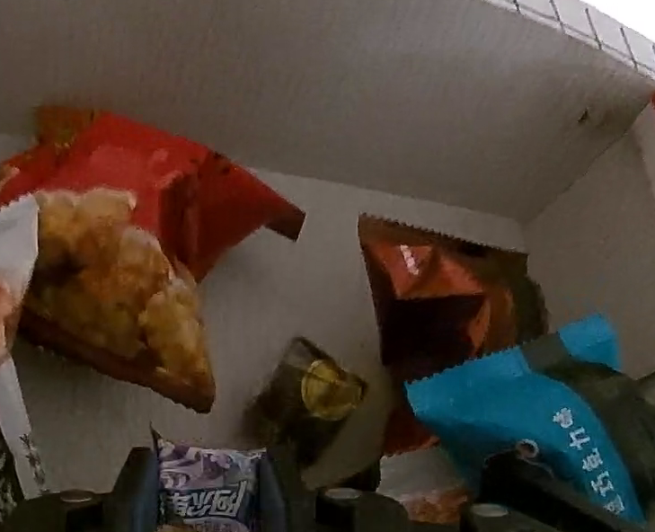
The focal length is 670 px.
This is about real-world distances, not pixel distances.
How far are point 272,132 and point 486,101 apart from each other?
0.079 metres

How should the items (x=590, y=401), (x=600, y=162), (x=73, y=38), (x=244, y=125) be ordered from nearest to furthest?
(x=590, y=401) < (x=73, y=38) < (x=244, y=125) < (x=600, y=162)

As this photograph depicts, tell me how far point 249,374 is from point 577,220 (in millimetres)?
151

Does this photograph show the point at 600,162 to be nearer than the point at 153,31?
No

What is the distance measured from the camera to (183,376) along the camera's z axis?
0.551 ft

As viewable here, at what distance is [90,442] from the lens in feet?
0.615

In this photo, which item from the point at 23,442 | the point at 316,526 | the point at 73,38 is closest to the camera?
the point at 316,526

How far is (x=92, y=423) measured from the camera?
0.190 m

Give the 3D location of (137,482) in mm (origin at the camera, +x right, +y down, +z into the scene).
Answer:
(-32, 37, 107)

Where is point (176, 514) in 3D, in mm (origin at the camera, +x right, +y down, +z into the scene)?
(-28, 49, 123)

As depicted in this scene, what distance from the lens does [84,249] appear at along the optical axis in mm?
159

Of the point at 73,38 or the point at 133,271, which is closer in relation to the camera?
the point at 133,271

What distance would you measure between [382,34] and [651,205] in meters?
0.116

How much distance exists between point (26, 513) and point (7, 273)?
77 millimetres

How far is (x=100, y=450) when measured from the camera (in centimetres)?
18.8

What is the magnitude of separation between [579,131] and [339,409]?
5.67 inches

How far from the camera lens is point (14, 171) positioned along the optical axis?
17.0 cm

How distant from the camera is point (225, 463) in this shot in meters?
0.128

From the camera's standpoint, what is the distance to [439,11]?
20.2 cm

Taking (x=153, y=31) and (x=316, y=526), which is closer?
(x=316, y=526)

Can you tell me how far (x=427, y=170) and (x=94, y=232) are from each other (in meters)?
0.147

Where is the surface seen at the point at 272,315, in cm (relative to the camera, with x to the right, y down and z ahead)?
(-1.9, 1.7, 23.3)

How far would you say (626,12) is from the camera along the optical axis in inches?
46.34
